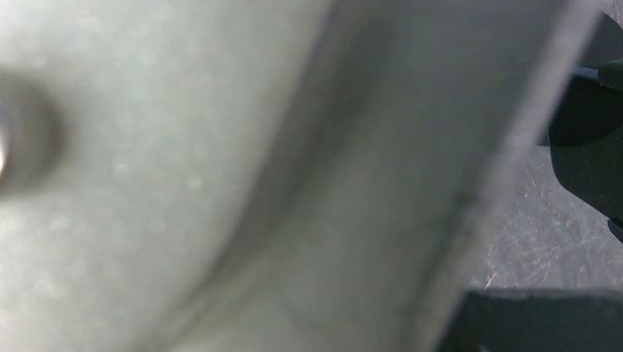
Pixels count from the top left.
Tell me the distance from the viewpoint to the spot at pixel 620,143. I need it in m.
around 0.188 meters

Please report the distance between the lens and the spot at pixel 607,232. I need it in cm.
around 38.6 centimeters

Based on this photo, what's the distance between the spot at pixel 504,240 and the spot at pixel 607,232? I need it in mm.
around 91 millimeters

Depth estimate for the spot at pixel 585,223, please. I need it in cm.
around 38.3 centimeters

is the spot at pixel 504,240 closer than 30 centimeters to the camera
nope

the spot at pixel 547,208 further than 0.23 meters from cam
yep

